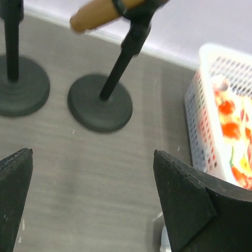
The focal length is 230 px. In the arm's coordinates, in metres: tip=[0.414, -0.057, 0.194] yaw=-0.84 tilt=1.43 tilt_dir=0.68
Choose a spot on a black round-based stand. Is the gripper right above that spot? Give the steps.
Black round-based stand: pixel (100, 107)
Going straight down, the gripper lands at: (54, 208)
Error right in the picture ≈ 0.054 m
Error up in the picture ≈ 0.153 m
Picture right, in the arm's axes = (cos(yaw), sin(yaw)) = (cos(-0.84), sin(-0.84)) = (0.667, -0.745)
Picture up, in the arm's axes = (-sin(yaw), cos(yaw)) = (0.745, 0.667)
Move = error right × picture right + error up × picture up = 0.054 × (0.667, -0.745) + 0.153 × (0.745, 0.667) = (0.150, 0.062) m
New position = tip + move = (0.414, -0.057) + (0.150, 0.062) = (0.564, 0.005) m
Distance to move = √(0.150² + 0.062²) = 0.162 m
Lined up (within 0.02 m)? 0.162 ≥ 0.02, so no
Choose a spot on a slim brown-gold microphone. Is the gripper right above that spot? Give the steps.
Slim brown-gold microphone: pixel (97, 13)
Going straight down, the gripper lands at: (54, 208)
Error right in the picture ≈ 0.007 m
Error up in the picture ≈ 0.180 m
Picture right, in the arm's axes = (cos(yaw), sin(yaw)) = (cos(-0.84), sin(-0.84)) = (0.667, -0.745)
Picture up, in the arm's axes = (-sin(yaw), cos(yaw)) = (0.745, 0.667)
Move = error right × picture right + error up × picture up = 0.007 × (0.667, -0.745) + 0.180 × (0.745, 0.667) = (0.139, 0.115) m
New position = tip + move = (0.414, -0.057) + (0.139, 0.115) = (0.553, 0.058) m
Distance to move = √(0.139² + 0.115²) = 0.180 m
Lined up (within 0.02 m)? 0.180 ≥ 0.02, so no
